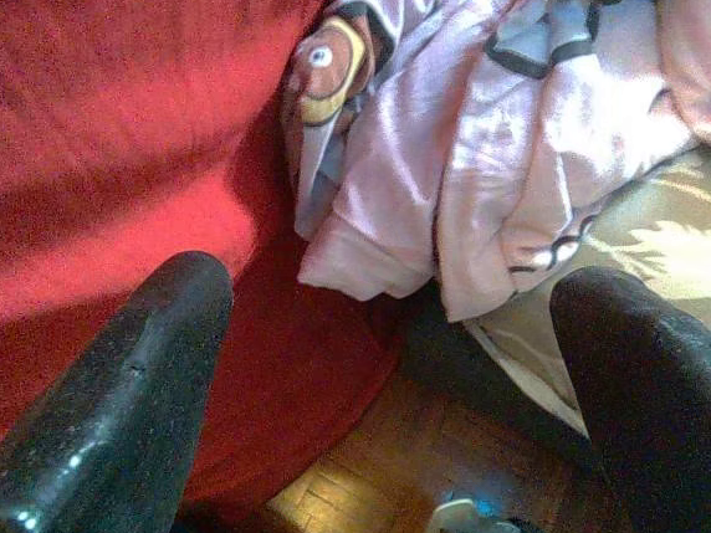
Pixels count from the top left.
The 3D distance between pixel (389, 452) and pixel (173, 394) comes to 65.9 cm.
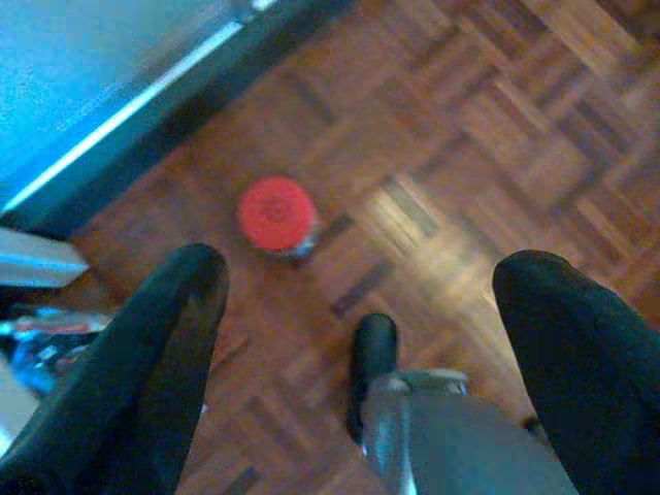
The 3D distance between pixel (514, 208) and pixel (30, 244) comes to 72.2 cm.
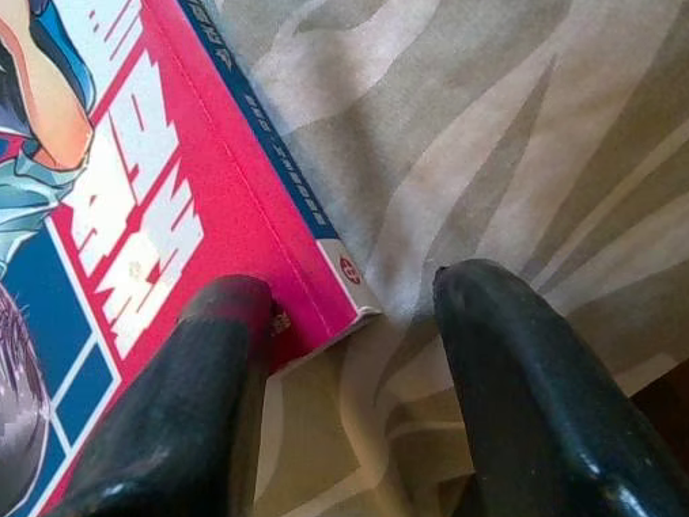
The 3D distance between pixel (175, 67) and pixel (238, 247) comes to 4.2 cm.
